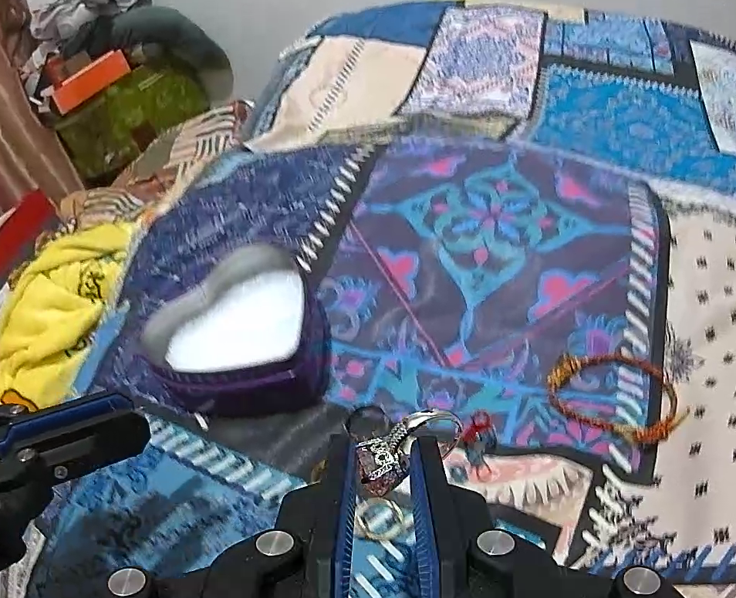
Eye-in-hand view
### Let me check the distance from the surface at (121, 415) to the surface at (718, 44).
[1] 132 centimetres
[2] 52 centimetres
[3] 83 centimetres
[3] 83 centimetres

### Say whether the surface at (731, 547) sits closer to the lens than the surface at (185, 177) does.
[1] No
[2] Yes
[2] Yes

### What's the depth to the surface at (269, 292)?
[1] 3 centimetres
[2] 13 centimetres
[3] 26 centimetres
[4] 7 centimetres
[3] 26 centimetres

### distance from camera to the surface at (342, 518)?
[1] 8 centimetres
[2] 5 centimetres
[1] 8 centimetres

